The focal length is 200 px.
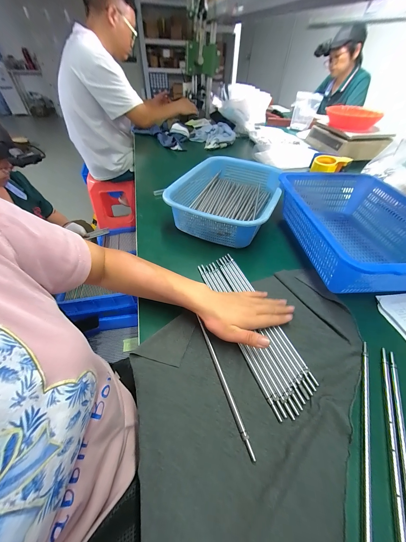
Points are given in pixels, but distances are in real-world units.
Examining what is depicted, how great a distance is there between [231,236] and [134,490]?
43.6cm

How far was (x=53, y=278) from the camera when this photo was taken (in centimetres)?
23.1

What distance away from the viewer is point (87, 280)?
326mm

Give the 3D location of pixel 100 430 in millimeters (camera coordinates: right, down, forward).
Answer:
(-128, 200, 259)

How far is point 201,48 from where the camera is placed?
0.84m

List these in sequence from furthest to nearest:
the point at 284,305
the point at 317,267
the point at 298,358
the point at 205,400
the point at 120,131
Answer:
1. the point at 120,131
2. the point at 317,267
3. the point at 284,305
4. the point at 298,358
5. the point at 205,400

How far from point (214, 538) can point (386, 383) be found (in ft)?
0.91

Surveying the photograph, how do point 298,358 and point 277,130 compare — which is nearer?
point 298,358

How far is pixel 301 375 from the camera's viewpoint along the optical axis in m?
0.29

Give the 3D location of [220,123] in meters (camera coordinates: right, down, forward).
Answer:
(0.087, -0.726, 1.007)

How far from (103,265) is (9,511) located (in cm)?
24.9

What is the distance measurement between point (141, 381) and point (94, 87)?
3.584 feet

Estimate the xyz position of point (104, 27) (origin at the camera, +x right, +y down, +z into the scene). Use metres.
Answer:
(-0.383, -0.946, 0.802)

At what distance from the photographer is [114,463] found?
28.8 cm

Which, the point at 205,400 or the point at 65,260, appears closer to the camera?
the point at 65,260

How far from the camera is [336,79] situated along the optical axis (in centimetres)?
125.7

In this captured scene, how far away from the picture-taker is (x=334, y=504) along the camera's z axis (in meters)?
0.20

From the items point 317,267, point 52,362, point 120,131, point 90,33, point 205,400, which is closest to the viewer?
point 52,362

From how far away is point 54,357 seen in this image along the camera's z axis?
18.7 centimetres

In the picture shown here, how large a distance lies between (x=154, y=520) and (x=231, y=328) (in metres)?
0.20

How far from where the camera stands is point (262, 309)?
12.95 inches

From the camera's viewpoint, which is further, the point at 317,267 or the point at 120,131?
the point at 120,131

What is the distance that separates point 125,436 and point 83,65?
1.19 meters
